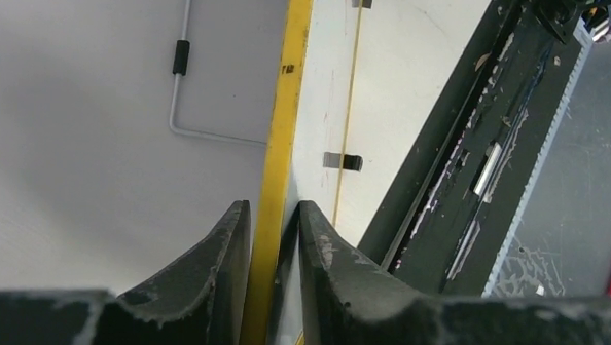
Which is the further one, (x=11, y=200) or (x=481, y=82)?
(x=481, y=82)

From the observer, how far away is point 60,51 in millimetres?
295

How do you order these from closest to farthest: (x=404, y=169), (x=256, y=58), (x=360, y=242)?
(x=256, y=58) → (x=360, y=242) → (x=404, y=169)

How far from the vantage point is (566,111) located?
1.915 ft

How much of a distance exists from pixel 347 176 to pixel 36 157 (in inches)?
9.87

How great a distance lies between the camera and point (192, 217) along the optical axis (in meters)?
0.337

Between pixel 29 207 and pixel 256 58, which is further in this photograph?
pixel 256 58

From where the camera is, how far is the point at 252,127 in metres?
0.365

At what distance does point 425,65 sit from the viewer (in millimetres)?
467

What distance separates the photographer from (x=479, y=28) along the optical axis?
522 millimetres

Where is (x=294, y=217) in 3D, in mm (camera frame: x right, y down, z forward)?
(-3, 12, 125)

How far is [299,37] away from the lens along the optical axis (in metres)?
0.108

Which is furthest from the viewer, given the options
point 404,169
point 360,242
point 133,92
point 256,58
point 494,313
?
point 404,169

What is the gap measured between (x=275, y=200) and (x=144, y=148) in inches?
9.61

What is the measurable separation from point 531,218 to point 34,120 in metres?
0.516

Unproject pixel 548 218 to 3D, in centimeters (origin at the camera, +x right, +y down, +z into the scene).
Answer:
(29.1, 5.4, 55.1)

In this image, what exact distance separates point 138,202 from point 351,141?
0.196 m

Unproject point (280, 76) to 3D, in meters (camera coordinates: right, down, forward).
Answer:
(-0.006, -0.024, 0.108)

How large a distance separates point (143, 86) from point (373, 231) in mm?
244

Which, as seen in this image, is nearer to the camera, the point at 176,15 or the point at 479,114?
the point at 176,15

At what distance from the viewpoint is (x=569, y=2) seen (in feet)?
1.948

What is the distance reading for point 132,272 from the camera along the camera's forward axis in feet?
1.026

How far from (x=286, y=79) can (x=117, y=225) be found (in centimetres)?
24.7
